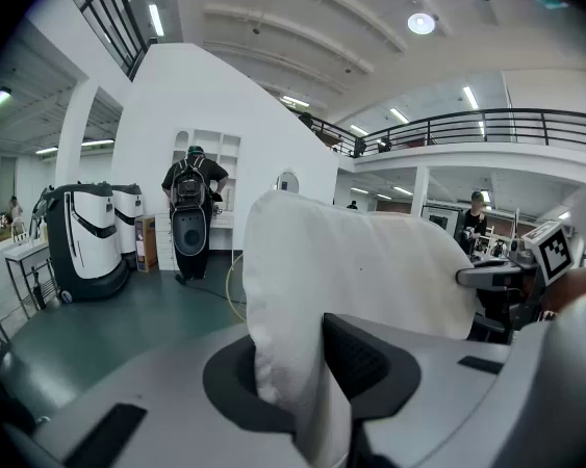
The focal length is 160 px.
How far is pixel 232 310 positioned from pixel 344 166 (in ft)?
14.587

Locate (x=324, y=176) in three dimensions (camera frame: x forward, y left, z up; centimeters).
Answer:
(278.6, -56.9, 108.2)

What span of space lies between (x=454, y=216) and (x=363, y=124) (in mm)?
6881

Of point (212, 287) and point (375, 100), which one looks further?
point (375, 100)

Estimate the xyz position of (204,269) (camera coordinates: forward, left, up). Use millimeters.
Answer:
(1723, 1050, -417)

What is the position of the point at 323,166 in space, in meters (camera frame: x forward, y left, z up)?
(2.739, -0.543, 1.249)

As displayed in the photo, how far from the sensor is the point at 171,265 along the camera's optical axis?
1.750 meters

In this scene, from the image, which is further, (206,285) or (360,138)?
(360,138)

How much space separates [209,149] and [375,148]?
4.683m

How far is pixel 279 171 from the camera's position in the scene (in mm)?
2470

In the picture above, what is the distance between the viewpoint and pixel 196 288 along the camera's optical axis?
4.905 ft

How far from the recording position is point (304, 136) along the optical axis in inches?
97.51

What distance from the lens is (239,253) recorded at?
2.538 m

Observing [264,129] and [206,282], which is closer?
[206,282]

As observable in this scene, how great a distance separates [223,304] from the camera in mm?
1337

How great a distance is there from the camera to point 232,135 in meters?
1.934

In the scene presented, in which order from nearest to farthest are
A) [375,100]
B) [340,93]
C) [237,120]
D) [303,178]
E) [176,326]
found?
[176,326], [237,120], [303,178], [375,100], [340,93]

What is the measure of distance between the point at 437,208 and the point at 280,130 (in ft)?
8.033

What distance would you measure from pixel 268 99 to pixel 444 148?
11.067 ft

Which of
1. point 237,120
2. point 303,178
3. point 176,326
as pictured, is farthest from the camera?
point 303,178

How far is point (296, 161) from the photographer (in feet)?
8.313

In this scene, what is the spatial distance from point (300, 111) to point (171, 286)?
16.219ft

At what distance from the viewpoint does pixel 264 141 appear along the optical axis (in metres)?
2.260
